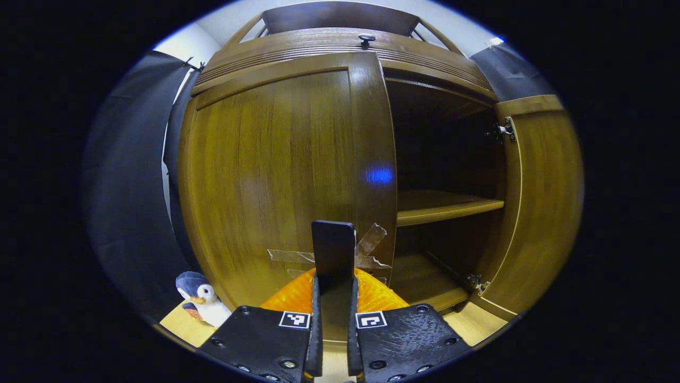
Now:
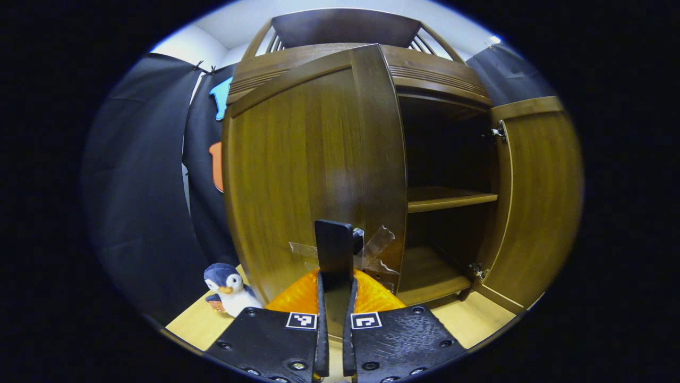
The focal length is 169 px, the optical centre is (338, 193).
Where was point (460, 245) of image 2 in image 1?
[457, 255]
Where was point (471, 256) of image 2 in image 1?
[470, 267]
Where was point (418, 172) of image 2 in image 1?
[411, 173]
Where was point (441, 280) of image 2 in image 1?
[436, 292]
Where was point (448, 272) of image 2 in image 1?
[442, 282]
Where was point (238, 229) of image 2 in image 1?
[198, 239]
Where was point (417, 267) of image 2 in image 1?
[408, 279]
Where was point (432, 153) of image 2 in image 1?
[427, 153]
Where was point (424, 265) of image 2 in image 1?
[416, 276]
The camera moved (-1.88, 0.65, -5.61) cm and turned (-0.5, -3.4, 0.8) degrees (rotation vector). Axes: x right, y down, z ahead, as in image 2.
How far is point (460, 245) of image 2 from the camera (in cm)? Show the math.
Match in image 1: (457, 255)
Lens distortion: too large to triangulate
Depth ≈ 38.0 cm
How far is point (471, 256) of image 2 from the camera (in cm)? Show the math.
Match in image 1: (470, 267)
Lens distortion: too large to triangulate
Depth ≈ 31.9 cm
